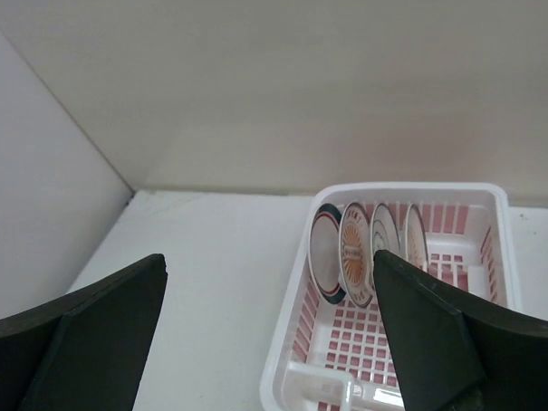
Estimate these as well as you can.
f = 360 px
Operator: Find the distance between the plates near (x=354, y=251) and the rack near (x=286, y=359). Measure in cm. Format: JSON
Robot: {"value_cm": 22.2}
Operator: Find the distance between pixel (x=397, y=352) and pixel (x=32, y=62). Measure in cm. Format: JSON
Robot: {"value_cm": 98.6}
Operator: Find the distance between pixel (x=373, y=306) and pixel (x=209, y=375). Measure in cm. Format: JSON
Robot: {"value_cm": 32.1}
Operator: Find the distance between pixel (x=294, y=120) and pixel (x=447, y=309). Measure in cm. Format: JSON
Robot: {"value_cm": 67.1}
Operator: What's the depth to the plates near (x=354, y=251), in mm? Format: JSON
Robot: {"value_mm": 624}
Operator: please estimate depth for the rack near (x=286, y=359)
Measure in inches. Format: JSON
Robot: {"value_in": 19.8}
